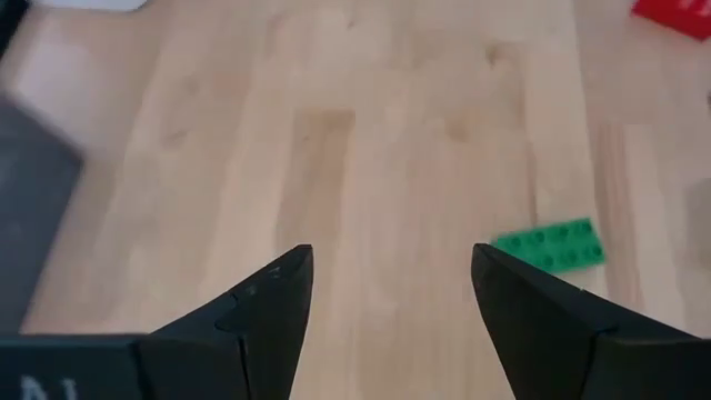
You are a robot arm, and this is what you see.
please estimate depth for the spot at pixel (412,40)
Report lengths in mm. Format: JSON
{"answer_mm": 316}
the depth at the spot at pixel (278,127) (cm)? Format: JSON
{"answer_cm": 29.6}
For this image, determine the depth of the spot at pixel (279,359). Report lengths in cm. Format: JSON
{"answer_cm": 7.7}
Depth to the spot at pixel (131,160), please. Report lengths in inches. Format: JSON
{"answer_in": 11.6}
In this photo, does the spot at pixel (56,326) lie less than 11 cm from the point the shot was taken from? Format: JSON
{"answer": false}
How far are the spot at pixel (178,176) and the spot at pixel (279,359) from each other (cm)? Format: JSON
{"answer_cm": 25.2}
